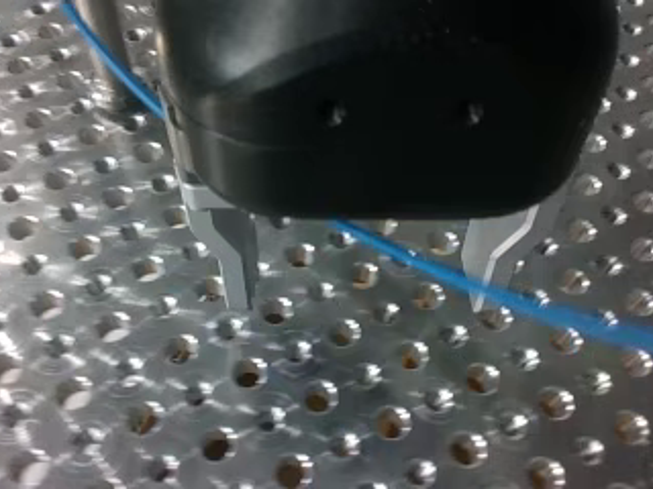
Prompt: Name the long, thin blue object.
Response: A blue cable or tube.

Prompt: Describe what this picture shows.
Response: A black gripper with two metal fingers is held over a shiny metal surface covered in holes and bumps, with a blue cable running across the view.

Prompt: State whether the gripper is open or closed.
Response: The gripper is open.

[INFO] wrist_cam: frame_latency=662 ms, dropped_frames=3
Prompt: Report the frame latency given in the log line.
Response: 662 ms

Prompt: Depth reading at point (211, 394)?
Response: 16.2 cm

